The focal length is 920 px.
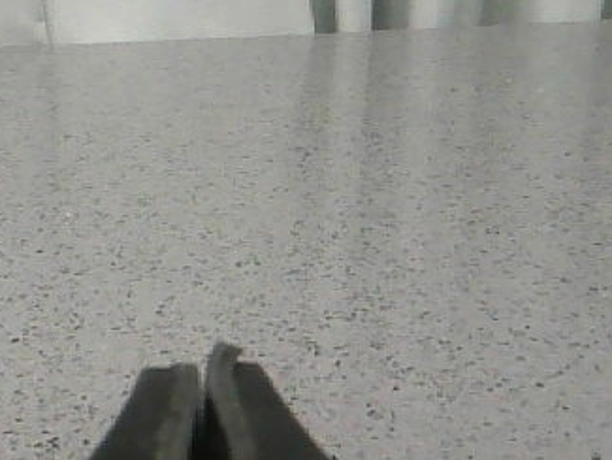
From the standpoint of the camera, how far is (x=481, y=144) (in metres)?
0.47

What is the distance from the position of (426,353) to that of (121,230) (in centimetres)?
14.1

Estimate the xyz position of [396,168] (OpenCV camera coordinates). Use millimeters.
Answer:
(41, -28, 434)

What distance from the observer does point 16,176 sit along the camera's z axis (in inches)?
16.70

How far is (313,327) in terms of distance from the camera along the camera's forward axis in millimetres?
304

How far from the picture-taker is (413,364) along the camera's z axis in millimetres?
286

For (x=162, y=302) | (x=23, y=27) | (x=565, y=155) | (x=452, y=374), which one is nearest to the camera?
(x=452, y=374)

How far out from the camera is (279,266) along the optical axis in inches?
13.47

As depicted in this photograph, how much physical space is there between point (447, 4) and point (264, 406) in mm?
643

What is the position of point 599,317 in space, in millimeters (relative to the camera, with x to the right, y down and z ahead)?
(94, 28, 314)

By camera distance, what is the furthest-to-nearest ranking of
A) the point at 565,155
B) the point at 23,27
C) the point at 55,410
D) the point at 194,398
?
1. the point at 23,27
2. the point at 565,155
3. the point at 55,410
4. the point at 194,398

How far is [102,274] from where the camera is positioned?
33.5 cm

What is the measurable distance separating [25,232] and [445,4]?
1.444 feet

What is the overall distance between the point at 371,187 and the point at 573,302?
0.12 meters

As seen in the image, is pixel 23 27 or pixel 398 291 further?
pixel 23 27

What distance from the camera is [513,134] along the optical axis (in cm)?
47.9

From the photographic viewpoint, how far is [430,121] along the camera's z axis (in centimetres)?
49.8

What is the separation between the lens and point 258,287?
0.33 metres

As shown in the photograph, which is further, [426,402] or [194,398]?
[426,402]

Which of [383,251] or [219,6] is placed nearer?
[383,251]

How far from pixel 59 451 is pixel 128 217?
15.3 centimetres

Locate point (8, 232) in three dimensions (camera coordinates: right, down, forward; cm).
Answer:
(-12.1, 0.1, 36.6)

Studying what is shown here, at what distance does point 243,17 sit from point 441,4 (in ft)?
0.49
